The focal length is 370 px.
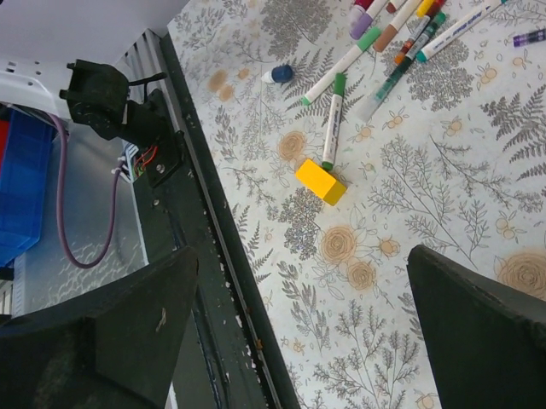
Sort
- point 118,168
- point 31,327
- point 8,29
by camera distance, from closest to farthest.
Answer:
point 31,327, point 118,168, point 8,29

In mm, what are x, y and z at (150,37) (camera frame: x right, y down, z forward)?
(-252, -346, 788)

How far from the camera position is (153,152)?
0.621m

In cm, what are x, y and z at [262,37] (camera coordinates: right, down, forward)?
(-1.5, -25.5, 56.5)

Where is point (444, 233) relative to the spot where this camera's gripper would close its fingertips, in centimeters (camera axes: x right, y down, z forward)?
(14.2, 0.6, 16.9)

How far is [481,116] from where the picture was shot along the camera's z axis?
1.079 ft

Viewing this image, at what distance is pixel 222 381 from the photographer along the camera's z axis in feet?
1.347

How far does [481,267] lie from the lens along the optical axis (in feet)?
0.956

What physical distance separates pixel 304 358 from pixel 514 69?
0.342m

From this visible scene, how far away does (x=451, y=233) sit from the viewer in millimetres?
314

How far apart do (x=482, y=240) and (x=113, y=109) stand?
1.620 feet

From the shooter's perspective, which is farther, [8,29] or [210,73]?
[8,29]

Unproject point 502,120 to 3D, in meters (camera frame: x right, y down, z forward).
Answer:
(0.208, -0.076, 0.317)

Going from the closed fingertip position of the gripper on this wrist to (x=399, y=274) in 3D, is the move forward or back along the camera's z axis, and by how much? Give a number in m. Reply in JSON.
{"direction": "forward", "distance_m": 0.181}

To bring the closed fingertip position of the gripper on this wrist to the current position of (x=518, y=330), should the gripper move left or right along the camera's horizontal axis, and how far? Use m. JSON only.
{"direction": "right", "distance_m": 0.036}

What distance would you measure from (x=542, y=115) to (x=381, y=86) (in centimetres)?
15.8

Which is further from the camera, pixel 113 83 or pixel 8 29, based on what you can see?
pixel 8 29

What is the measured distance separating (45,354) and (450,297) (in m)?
0.097

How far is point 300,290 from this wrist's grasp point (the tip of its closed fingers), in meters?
0.251

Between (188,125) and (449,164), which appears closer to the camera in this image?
(449,164)

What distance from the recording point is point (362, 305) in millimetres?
343

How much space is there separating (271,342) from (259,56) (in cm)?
40.2

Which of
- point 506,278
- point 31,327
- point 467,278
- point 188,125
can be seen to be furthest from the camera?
point 188,125

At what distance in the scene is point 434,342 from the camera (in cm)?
11.5

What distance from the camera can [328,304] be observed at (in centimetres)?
36.5

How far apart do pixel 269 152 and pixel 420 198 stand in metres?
0.209

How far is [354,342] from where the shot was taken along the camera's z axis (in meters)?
0.336
